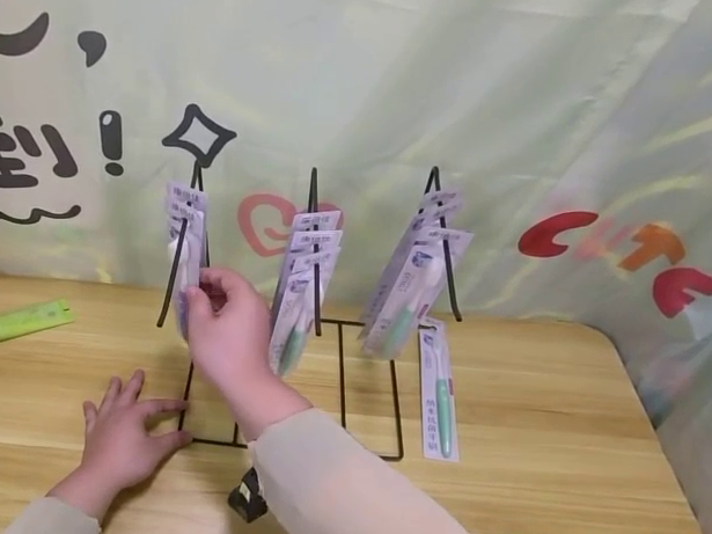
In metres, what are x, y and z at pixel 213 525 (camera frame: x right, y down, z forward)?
(-0.141, 0.291, 0.512)

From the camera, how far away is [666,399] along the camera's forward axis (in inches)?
28.84

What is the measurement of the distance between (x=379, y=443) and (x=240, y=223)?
32.2 cm

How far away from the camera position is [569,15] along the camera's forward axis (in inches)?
18.80

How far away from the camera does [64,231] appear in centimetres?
61.1

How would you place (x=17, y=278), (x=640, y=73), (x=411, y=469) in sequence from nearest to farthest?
(x=640, y=73)
(x=411, y=469)
(x=17, y=278)

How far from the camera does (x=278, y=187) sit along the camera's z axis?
58.8 centimetres

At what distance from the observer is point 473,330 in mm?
798

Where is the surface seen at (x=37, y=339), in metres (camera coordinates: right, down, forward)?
(-0.396, 0.098, 0.615)

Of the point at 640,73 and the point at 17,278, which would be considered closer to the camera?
the point at 640,73

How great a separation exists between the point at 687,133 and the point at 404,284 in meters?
0.31

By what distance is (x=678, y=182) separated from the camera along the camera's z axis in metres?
0.64

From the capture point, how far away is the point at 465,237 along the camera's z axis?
1.539 feet

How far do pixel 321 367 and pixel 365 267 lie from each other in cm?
15.0

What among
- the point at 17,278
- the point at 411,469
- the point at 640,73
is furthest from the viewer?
the point at 17,278

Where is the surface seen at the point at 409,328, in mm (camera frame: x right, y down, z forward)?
(52, 69, 558)

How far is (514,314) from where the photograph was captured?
0.81 meters

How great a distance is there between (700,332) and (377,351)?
37.9cm

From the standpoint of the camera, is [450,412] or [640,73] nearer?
[640,73]

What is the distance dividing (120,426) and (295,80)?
402 mm

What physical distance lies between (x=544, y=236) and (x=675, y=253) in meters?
0.14

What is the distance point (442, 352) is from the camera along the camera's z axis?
734mm
